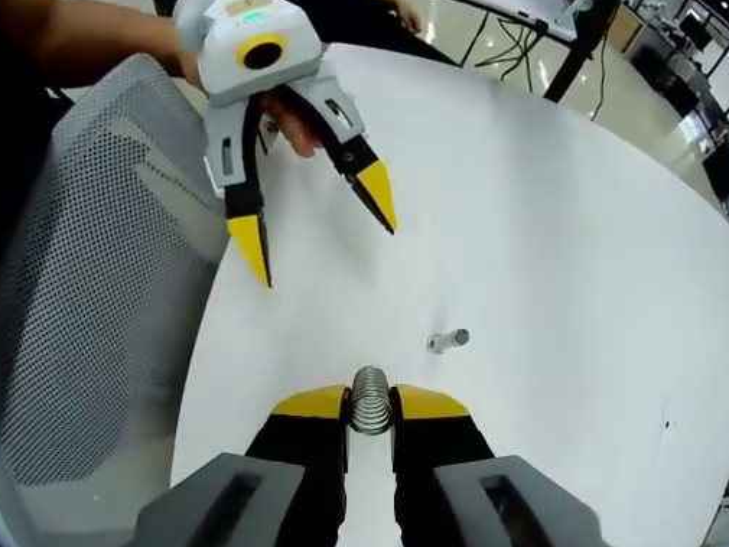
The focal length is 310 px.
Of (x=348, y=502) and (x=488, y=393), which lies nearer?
(x=348, y=502)

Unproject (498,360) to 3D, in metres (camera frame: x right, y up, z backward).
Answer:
(0.118, -0.077, -0.244)

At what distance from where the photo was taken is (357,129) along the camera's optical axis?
18.9cm

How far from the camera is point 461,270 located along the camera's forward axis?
0.885 feet

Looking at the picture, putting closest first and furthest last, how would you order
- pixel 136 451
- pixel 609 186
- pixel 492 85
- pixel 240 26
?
1. pixel 240 26
2. pixel 136 451
3. pixel 609 186
4. pixel 492 85

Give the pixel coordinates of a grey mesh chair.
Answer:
[104,276]

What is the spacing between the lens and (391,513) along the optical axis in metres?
0.20

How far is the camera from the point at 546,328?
25.7 cm

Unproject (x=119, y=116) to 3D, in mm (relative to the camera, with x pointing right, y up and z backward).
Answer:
(-179, 112, -146)

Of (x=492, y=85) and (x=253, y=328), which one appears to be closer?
(x=253, y=328)

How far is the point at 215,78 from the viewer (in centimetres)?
13.1

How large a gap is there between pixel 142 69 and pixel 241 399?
26.9cm

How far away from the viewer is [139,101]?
15.5 cm

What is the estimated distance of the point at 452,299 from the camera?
10.24 inches

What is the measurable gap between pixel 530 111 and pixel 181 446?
58.8cm

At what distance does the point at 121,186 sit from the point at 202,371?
16.4 cm

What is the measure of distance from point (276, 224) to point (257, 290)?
2.55 inches

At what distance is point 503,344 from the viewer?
25.0cm
